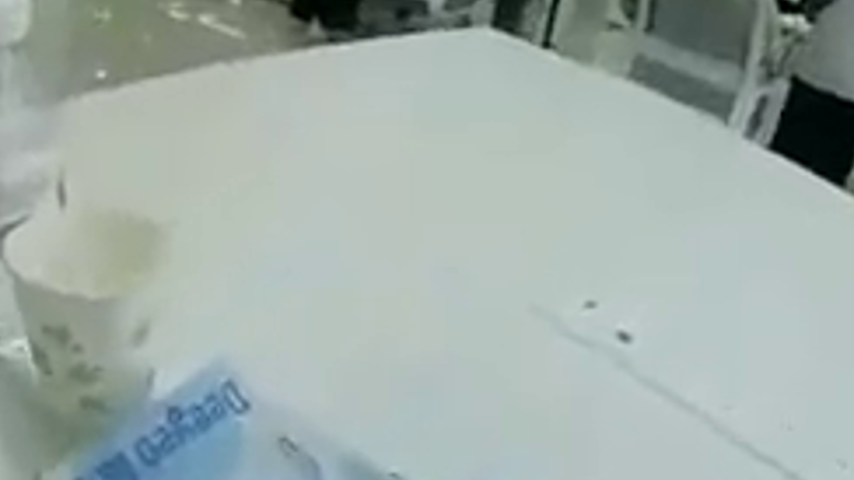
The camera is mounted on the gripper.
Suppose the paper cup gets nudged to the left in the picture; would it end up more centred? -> no
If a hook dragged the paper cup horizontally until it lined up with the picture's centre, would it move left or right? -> right
